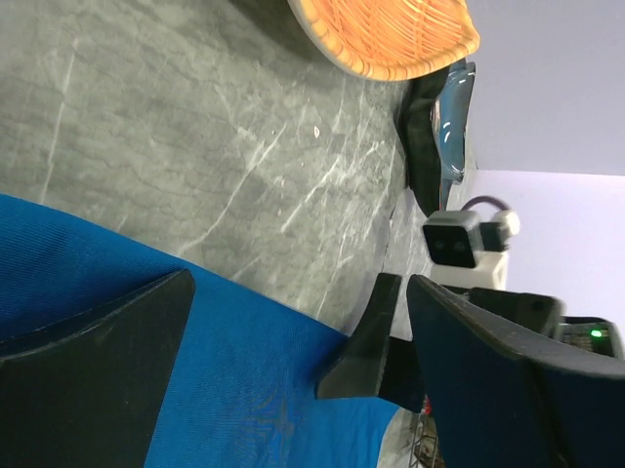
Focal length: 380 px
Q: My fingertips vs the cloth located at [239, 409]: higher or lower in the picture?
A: Higher
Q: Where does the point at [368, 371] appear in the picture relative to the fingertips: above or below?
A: Below
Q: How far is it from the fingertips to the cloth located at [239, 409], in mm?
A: Around 92 mm
